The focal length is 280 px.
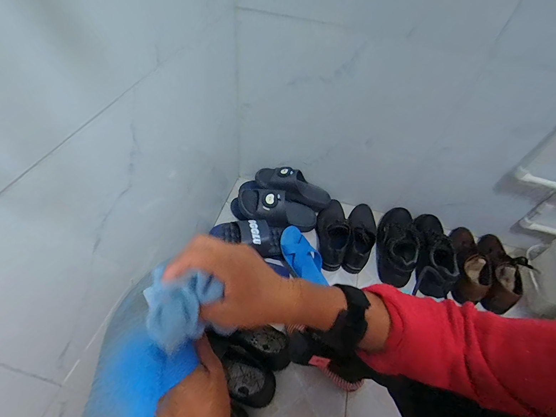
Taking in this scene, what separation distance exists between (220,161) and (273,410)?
0.768 metres

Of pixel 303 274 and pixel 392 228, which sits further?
pixel 392 228

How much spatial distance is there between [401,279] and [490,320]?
612 mm

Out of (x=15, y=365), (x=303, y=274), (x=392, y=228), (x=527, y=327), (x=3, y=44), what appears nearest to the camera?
(x=3, y=44)

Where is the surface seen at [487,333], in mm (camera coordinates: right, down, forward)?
(210, 126, 285)

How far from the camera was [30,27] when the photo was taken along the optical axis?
268 mm

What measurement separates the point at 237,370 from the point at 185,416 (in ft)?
1.608

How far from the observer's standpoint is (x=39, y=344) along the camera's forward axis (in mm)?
374

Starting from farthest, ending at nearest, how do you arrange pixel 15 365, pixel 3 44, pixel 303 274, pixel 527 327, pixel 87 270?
pixel 303 274 → pixel 87 270 → pixel 15 365 → pixel 527 327 → pixel 3 44

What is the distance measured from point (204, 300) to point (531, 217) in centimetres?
115.7

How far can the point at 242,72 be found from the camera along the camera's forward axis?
850mm

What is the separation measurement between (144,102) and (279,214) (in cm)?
51.8

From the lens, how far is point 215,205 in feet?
3.335

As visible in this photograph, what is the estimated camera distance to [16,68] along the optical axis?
0.862 ft

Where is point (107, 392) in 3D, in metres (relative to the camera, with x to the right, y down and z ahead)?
(-0.142, 0.152, 0.236)

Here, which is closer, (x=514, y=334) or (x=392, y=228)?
(x=514, y=334)

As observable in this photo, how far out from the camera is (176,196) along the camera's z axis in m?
0.915

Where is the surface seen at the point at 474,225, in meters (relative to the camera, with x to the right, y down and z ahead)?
(0.729, 0.063, 1.057)

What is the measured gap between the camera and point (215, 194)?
102.5cm

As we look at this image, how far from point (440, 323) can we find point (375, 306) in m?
0.069

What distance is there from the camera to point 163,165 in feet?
2.968

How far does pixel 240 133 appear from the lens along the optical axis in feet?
3.300

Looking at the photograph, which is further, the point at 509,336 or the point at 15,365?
the point at 15,365
